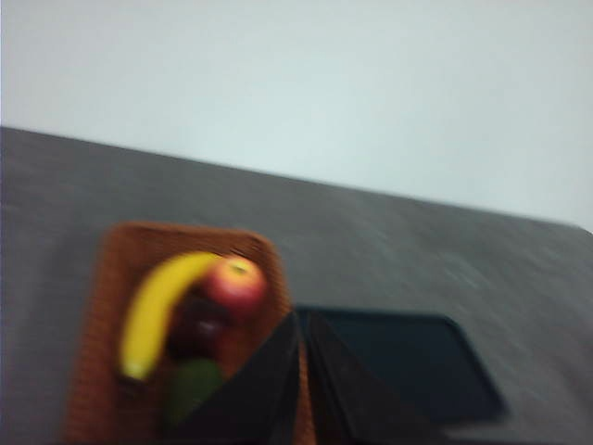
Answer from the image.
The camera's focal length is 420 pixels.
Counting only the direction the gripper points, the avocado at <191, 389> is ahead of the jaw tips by 0.173 m.
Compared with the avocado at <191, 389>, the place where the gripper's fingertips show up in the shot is higher.
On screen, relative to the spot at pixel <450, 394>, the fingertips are higher.
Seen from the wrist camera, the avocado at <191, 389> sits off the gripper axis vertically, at 0.180 m down.
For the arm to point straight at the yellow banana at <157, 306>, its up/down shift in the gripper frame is 0.155 m down.
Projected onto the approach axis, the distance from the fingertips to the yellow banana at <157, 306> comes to 0.261 m.
